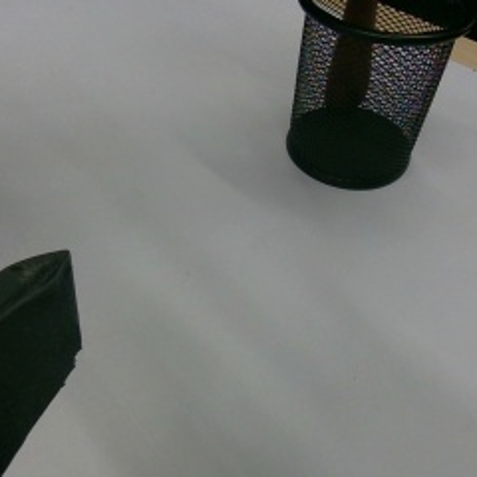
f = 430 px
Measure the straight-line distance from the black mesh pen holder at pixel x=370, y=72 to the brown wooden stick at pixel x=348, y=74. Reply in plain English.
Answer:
Close to 1.1cm.
